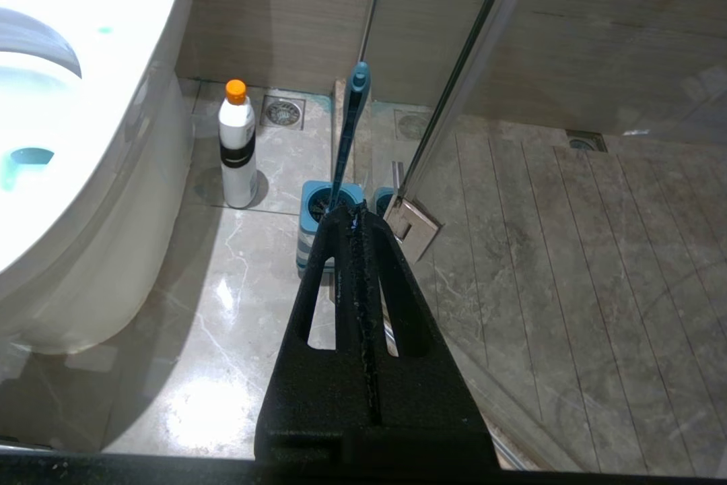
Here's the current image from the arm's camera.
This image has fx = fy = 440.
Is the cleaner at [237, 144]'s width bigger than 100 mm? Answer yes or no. no
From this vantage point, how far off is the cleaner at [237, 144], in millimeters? 724
